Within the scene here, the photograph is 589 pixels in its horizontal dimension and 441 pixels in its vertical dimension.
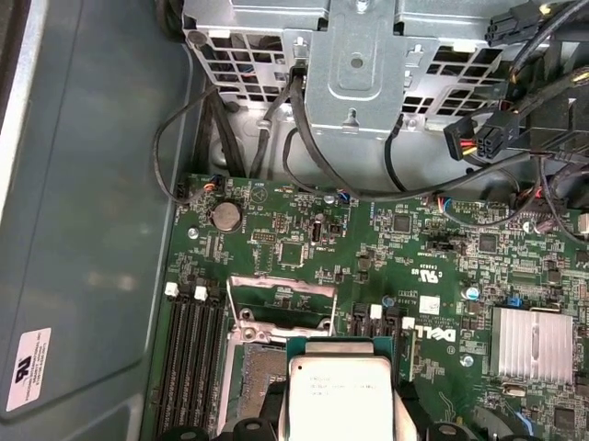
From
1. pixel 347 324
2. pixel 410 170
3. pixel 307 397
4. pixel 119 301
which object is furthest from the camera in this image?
pixel 410 170

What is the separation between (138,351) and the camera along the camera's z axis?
0.249 m

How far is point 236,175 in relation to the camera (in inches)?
10.60

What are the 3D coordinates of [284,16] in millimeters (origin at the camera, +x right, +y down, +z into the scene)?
(-4, -104, 179)

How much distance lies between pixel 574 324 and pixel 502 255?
0.063m

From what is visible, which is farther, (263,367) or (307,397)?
(263,367)

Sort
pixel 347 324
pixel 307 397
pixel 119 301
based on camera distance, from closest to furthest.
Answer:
1. pixel 307 397
2. pixel 119 301
3. pixel 347 324

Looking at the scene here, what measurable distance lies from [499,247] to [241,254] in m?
0.177

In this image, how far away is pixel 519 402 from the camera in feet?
0.775

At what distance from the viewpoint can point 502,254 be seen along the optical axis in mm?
247

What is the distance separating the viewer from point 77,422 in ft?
0.643

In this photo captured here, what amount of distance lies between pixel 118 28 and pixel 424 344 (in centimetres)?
26.4

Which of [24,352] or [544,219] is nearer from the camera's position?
[24,352]

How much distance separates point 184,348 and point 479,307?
20.0 centimetres

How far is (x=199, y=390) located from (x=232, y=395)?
0.91 inches

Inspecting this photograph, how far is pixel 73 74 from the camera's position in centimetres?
16.2

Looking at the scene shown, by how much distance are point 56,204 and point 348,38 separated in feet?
0.516

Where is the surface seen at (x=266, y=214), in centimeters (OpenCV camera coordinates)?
(-1.9, -0.8, 25.7)

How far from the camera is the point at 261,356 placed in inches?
9.55

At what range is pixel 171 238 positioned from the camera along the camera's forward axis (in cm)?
25.9

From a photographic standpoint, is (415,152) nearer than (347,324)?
No

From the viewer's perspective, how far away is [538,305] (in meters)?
0.242

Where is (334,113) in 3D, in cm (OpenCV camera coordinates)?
(2.0, -5.5, 17.8)
